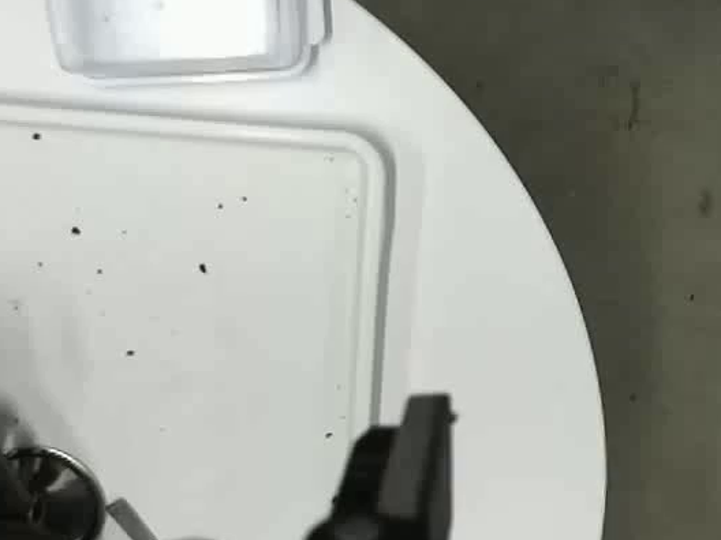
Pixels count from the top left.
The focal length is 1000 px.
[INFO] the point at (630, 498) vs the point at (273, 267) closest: the point at (273, 267)
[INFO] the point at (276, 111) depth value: 72 cm
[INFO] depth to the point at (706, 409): 156 cm
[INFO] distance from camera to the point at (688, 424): 157 cm
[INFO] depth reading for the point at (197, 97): 72 cm
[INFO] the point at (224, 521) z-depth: 79 cm
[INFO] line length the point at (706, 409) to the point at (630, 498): 20 cm
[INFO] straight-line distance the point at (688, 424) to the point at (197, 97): 113 cm
